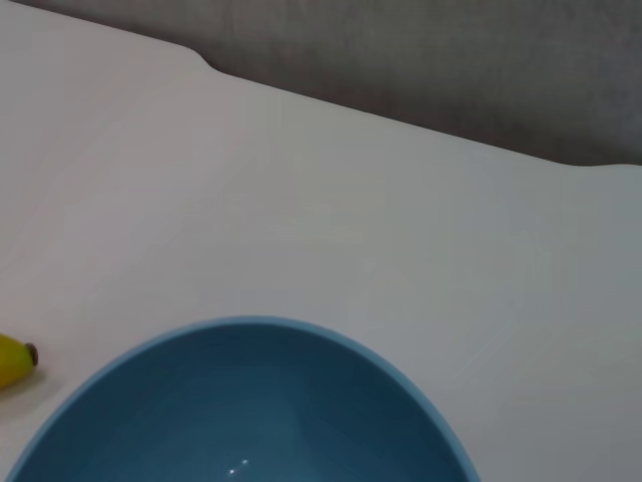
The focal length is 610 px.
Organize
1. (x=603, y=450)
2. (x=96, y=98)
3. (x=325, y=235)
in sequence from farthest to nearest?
(x=96, y=98)
(x=325, y=235)
(x=603, y=450)

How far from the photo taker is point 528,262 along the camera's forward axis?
1.264ft

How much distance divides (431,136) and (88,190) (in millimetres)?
260

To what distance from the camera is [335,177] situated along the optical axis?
0.45m

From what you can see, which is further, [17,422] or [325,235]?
[325,235]

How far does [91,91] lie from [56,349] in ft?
0.89

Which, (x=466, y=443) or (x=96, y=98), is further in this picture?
(x=96, y=98)

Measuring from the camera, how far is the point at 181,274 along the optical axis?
1.233 feet

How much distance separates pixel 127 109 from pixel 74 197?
0.11m

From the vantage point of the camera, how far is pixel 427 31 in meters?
0.47

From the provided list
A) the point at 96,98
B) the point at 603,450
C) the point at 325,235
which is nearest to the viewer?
the point at 603,450

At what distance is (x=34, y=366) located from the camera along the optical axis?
1.046 ft

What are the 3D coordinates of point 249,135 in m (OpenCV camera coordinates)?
(-0.062, -0.085, 0.482)

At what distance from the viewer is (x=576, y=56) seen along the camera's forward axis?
43.3cm

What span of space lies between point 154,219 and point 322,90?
216mm

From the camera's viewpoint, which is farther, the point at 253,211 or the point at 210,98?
the point at 210,98

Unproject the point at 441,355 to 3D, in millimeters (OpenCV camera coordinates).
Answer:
(63, 62, 334)

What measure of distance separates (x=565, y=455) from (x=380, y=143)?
0.27m

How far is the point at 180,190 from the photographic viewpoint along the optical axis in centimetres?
43.3

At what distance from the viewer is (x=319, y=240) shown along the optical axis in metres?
0.40

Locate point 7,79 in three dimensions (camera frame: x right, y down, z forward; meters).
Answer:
(-0.281, -0.143, 0.538)

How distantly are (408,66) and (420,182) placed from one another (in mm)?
111

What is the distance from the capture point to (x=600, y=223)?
412mm
